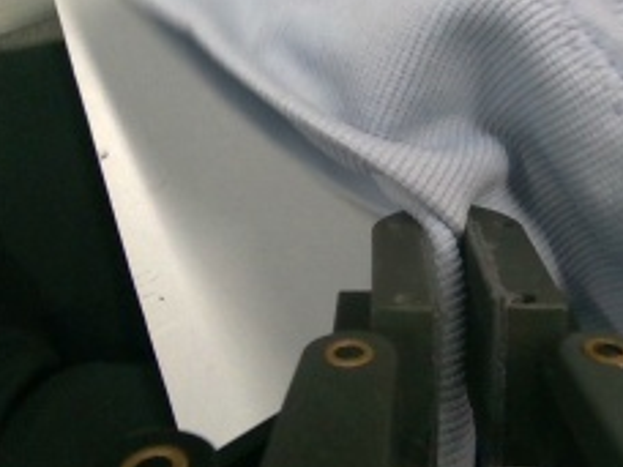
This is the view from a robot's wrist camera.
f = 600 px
ok so the fabric near (452, 230) and point (47, 228), which one is further away from the camera in this shot
Answer: point (47, 228)
ok so point (86, 449) and point (413, 400), which one is further away from the camera in this shot
Answer: point (86, 449)
ok so point (1, 64) and point (465, 446), which one is further away from the camera in this shot
Answer: point (1, 64)
ok so point (47, 416) and point (195, 342), which one is further away from the camera in this shot
Answer: point (47, 416)
How far apart, point to point, are the fabric near (452, 230) and point (465, 446) (mm)? Just the number.
Answer: 36
